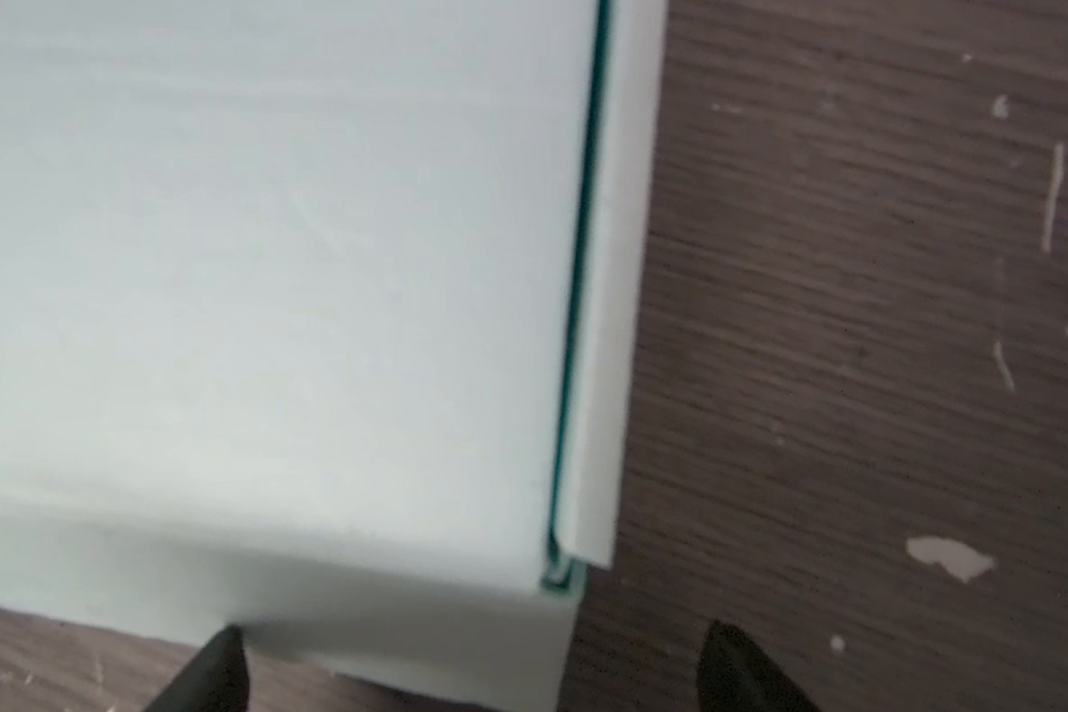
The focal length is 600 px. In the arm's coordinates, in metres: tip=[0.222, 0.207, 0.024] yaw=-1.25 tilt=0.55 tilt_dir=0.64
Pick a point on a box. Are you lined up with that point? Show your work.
Box: at (155, 84)
Going straight down, the gripper lands at: (488, 616)
Offset right in the image ≈ -0.031 m
Offset up in the image ≈ 0.075 m
Image right, in the arm's axes = (cos(yaw), sin(yaw)) = (cos(-1.25), sin(-1.25)) = (0.315, -0.949)
Image up, in the arm's axes = (-sin(yaw), cos(yaw)) = (0.949, 0.315)
Move = offset right × image right + offset up × image up = -0.031 × (0.315, -0.949) + 0.075 × (0.949, 0.315) = (0.061, 0.053) m
New position = tip + move = (0.222, 0.207) + (0.061, 0.053) = (0.283, 0.260) m
Length of the move = √(0.061² + 0.053²) = 0.081 m
Lined up (within 0.02 m)? 0.081 ≥ 0.02, so no
